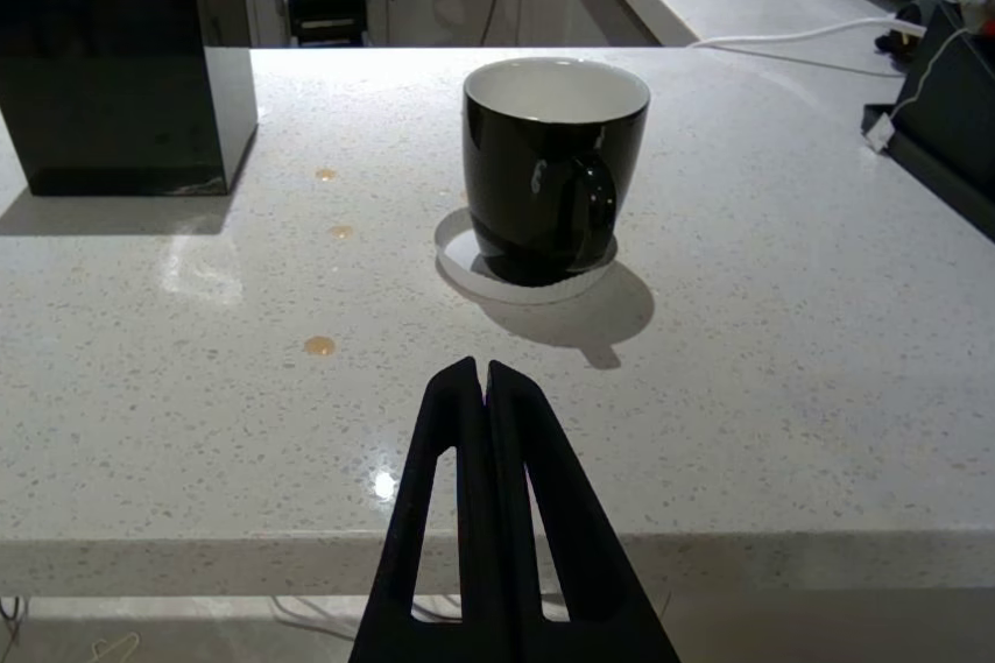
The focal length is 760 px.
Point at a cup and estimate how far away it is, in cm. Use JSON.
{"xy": [554, 160], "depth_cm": 34.6}
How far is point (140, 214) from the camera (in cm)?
47.9
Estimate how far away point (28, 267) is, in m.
0.43
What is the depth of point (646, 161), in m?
0.54
